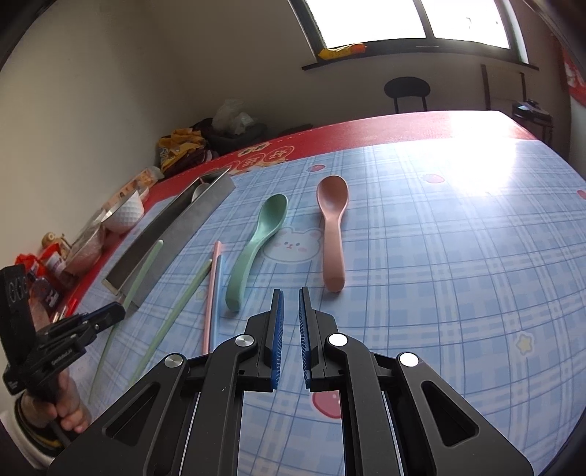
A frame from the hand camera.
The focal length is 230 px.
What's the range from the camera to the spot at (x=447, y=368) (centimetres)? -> 9.4 cm.
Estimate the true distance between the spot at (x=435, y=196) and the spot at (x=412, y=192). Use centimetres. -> 2.7 cm.
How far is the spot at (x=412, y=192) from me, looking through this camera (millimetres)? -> 219 mm.
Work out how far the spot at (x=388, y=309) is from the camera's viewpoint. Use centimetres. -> 14.1 cm.
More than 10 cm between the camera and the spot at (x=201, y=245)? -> Yes.
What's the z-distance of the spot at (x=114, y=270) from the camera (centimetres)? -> 27.4 cm.
